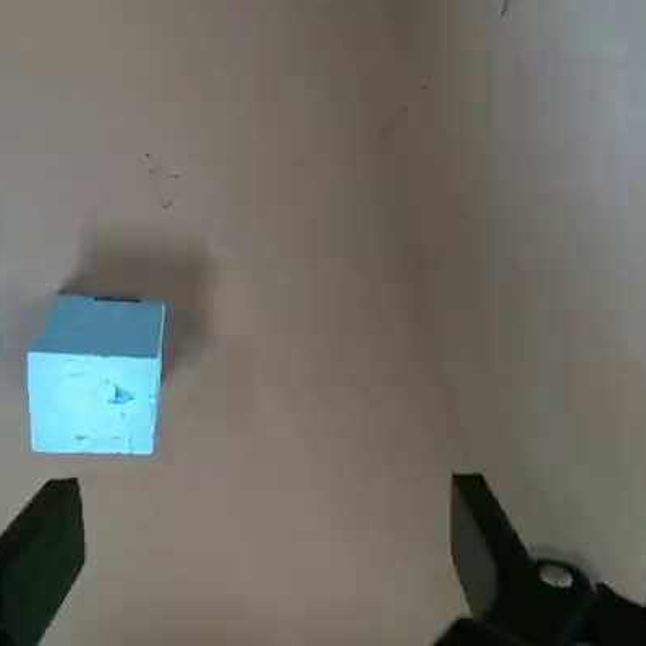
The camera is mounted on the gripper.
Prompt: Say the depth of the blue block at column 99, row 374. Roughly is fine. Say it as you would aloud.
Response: thirty-one centimetres

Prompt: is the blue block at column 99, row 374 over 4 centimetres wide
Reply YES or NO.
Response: YES

